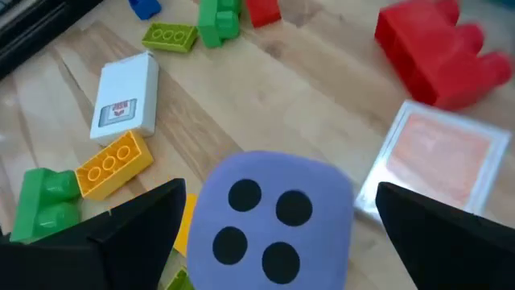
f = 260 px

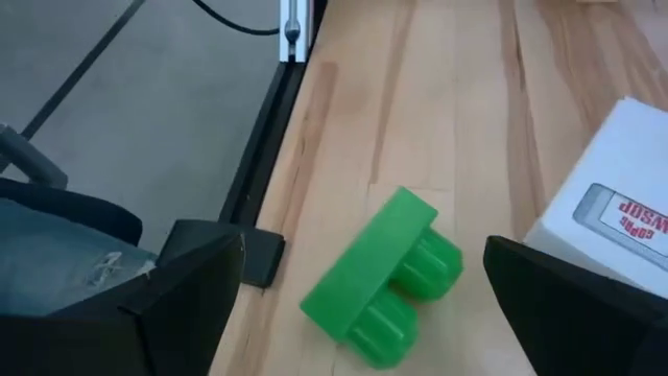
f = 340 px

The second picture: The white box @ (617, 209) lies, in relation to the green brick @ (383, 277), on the right side of it in the image.
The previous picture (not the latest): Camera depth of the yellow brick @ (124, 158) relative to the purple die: farther.
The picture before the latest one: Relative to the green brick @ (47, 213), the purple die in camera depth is closer.
